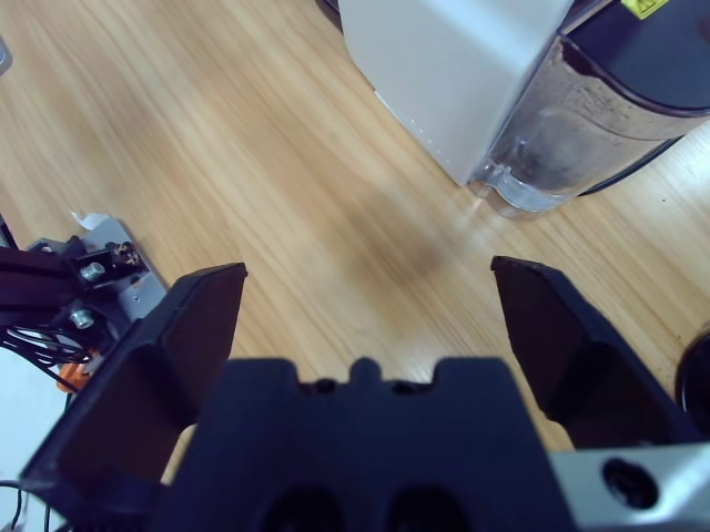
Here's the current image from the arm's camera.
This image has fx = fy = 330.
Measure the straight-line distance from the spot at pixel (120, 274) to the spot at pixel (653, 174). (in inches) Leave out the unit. 19.1
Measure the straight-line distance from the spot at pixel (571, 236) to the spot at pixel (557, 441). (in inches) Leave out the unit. 6.9
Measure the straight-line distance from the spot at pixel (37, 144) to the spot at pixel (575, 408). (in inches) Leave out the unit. 20.3
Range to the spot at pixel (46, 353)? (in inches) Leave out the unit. 10.5
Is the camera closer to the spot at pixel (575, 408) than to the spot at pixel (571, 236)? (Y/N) Y
